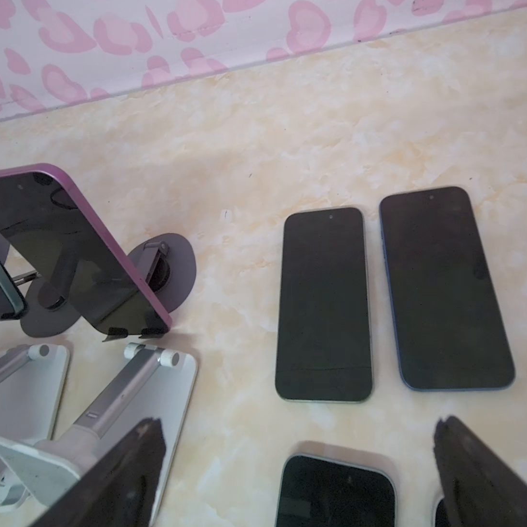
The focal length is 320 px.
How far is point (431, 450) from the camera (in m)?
0.205
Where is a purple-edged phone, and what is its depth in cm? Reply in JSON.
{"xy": [30, 199], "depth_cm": 18.6}
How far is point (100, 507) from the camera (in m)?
0.069
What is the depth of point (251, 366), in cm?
25.3
